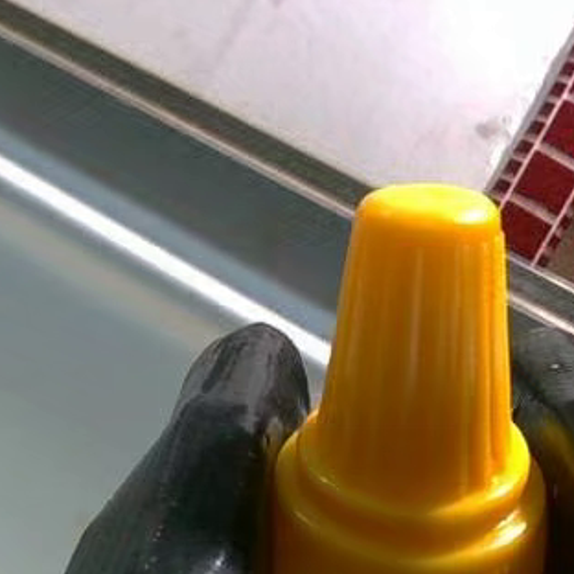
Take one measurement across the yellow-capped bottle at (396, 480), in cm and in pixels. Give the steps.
Actual size: about 2.6 cm
Opposite edges: (275, 480), (541, 480)
Size in the image = 541 - 275 = 266 px
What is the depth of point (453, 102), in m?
0.720
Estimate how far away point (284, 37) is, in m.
0.725
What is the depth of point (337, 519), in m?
0.067
